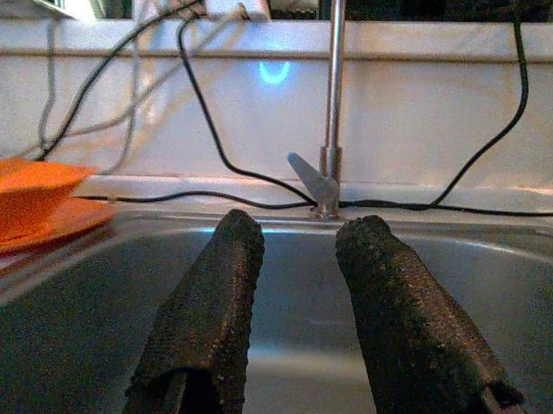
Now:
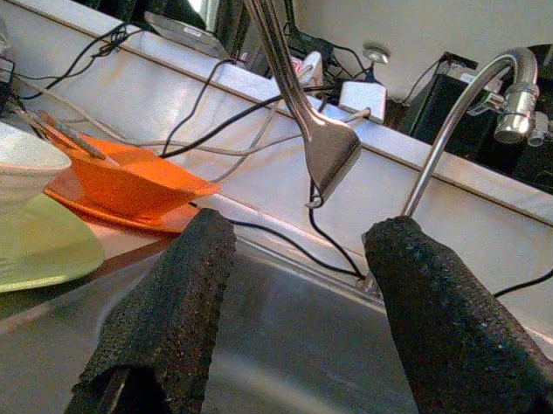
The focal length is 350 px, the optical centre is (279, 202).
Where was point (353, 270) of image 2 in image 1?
[303, 200]
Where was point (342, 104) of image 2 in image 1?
[212, 13]
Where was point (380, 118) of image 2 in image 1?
[259, 10]
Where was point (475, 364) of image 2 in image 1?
on the gripper
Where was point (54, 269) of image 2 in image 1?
out of view
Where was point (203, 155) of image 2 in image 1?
[91, 141]
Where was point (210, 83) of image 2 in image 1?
[55, 53]
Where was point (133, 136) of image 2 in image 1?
[6, 151]
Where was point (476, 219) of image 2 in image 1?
[417, 89]
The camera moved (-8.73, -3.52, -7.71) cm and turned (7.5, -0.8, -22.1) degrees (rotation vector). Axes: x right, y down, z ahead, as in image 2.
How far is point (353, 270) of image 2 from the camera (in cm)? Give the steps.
Same point in image 1: (303, 200)
Lens distortion: small
Corrected for the turn = (303, 200) rotated by (-7.5, 0.8, 22.1) degrees = (298, 255)
Disparity in x = 298 − 353 = -55 px
Pixels from centre = 298 − 279 = 19 px
Depth = (focal length × move right − pixels from centre × move ahead) ÷ disparity = (350 × (-8.73) − 19 × (-7.71)) ÷ (-55) = (-3055.5 − (-146.49)) ÷ (-55) = -2909.01 ÷ (-55) = 52.9 cm
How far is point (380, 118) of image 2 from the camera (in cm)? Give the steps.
Same point in image 1: (259, 10)
Lens distortion: small
Corrected for the turn = (259, 10) rotated by (-7.5, 0.8, 22.1) degrees = (326, 72)
Disparity in x = 326 − 380 = -54 px
Pixels from centre = 326 − 279 = 47 px
Depth = (focal length × move right − pixels from centre × move ahead) ÷ disparity = (350 × (-8.73) − 47 × (-7.71)) ÷ (-54) = (-3055.5 − (-362.37)) ÷ (-54) = -2693.13 ÷ (-54) = 49.9 cm
